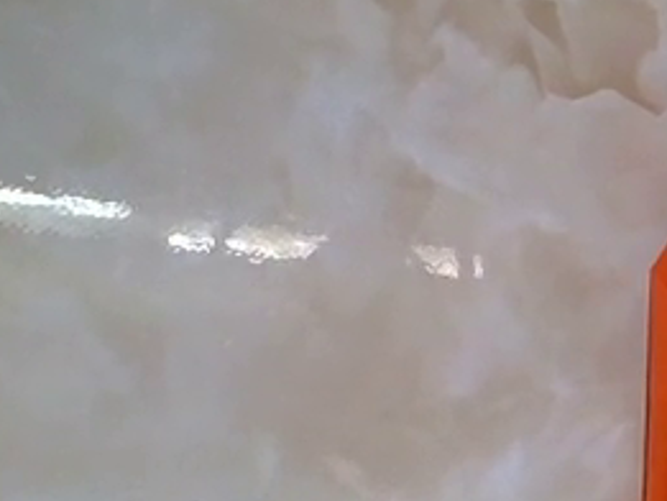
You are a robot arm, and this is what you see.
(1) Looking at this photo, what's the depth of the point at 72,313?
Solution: 17.2 cm
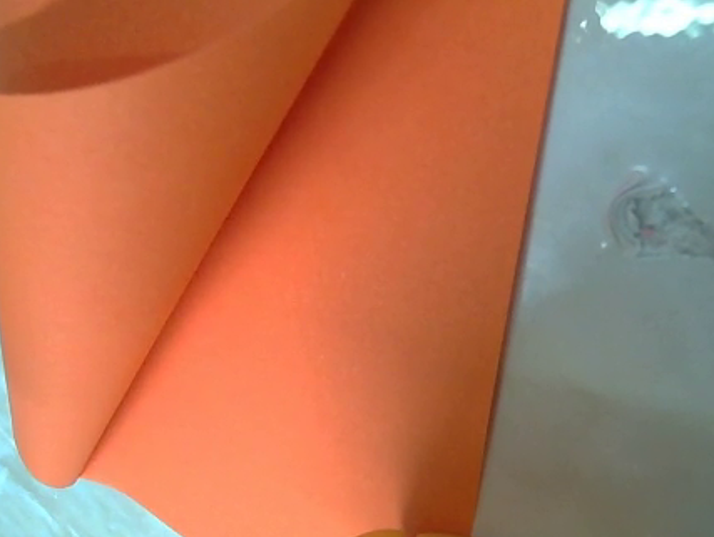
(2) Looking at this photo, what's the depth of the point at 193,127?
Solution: 6.8 cm
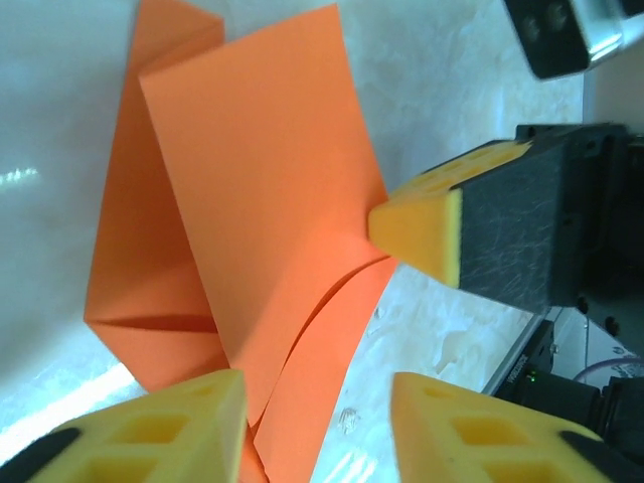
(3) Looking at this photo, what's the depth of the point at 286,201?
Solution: 13.3 cm
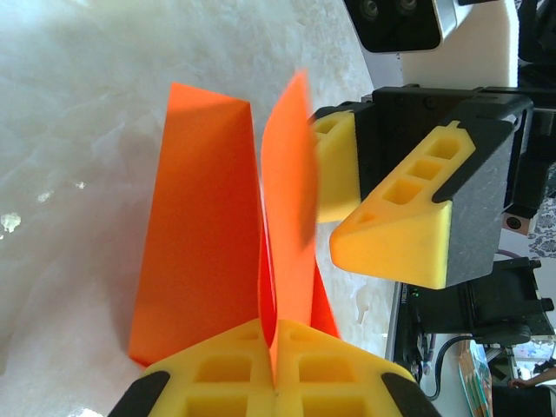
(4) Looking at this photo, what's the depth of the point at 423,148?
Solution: 10.8 cm
